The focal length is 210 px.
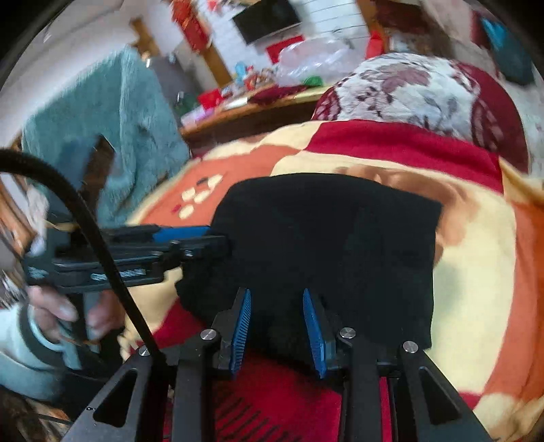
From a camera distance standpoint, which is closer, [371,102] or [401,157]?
[401,157]

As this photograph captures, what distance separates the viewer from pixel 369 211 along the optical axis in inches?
4.84

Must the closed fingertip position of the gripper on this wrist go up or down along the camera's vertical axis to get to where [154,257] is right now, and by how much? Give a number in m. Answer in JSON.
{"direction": "up", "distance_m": 0.027}

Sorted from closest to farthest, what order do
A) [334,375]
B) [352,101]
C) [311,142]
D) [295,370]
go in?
[334,375], [295,370], [311,142], [352,101]

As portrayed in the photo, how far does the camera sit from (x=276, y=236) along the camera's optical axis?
15.2cm

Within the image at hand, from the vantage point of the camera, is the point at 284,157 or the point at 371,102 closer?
the point at 284,157

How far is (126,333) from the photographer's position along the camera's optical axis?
8.05 inches

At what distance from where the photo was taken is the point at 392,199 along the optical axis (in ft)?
0.384

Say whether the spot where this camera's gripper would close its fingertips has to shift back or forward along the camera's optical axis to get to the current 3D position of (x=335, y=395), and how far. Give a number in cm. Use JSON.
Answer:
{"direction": "back", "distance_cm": 2.3}

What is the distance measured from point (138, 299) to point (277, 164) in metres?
0.267

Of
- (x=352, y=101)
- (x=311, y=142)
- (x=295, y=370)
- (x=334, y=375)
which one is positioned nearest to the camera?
(x=334, y=375)

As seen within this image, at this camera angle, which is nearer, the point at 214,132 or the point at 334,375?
the point at 334,375

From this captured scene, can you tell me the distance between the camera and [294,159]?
0.280m

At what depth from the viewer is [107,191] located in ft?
1.248

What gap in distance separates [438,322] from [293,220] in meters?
0.134

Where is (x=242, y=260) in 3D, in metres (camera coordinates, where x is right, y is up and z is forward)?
(-0.024, -0.014, 0.160)

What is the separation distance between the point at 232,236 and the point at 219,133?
1.089 meters

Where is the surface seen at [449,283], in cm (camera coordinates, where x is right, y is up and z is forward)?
(13.9, -3.3, 11.9)

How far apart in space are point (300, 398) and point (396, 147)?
31.8cm

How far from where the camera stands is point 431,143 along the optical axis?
0.209 metres

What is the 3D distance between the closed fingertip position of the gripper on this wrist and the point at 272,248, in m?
0.038

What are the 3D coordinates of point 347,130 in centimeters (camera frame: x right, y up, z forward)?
(11.7, 17.5, 28.3)

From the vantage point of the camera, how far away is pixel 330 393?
108 mm

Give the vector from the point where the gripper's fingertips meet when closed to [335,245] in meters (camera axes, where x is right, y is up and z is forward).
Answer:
(0.039, 0.034, 0.002)

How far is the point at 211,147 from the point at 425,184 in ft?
4.165

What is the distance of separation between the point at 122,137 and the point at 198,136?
88.2 centimetres

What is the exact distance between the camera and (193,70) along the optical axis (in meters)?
2.069
